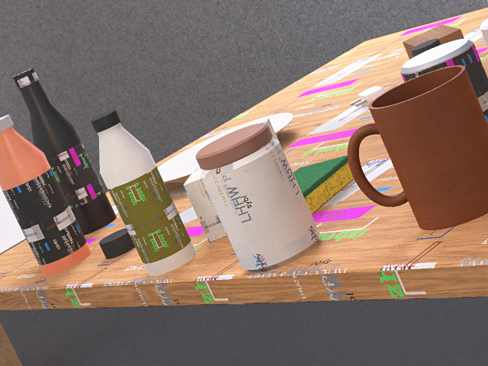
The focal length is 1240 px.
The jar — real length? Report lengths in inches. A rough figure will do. around 5 in
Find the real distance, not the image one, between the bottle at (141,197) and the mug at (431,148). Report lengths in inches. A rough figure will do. around 15 in
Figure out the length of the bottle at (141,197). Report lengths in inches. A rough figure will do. around 7 in
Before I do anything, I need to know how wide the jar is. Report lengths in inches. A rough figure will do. around 3 in
